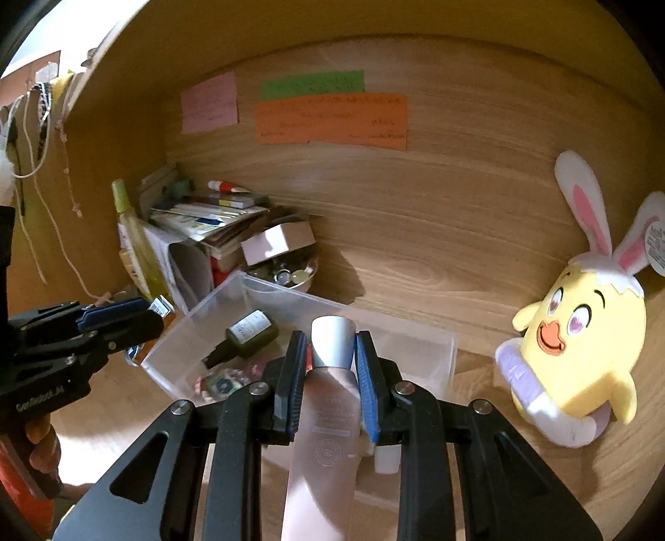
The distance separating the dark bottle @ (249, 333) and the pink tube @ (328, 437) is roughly 19.7 cm.
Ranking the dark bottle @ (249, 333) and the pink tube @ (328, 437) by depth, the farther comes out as the dark bottle.
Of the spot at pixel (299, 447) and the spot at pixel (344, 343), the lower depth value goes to the spot at pixel (299, 447).
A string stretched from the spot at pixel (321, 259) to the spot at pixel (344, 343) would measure 27.4 cm.
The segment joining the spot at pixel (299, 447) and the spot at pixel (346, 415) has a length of 2.4 cm.
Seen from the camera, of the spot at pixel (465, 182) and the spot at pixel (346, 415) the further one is the spot at pixel (465, 182).
